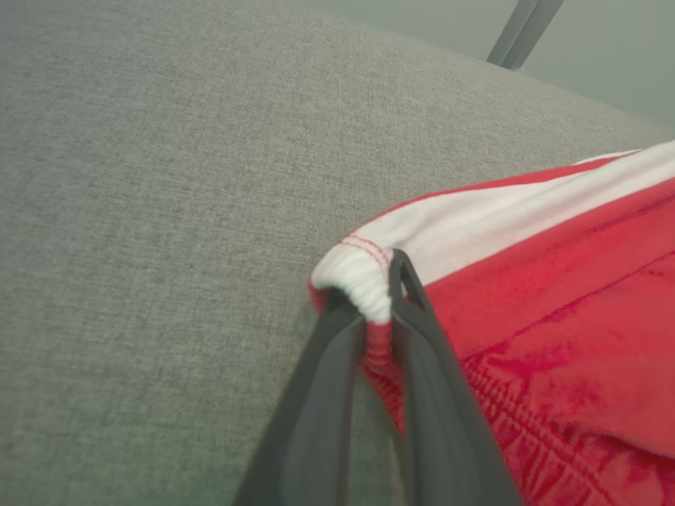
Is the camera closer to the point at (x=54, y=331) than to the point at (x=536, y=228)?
Yep
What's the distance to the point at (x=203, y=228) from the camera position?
Roughly 12 cm
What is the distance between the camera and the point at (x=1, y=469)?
Roughly 8 cm
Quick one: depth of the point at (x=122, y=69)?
Roughly 16 cm
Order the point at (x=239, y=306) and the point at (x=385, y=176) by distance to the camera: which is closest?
The point at (x=239, y=306)
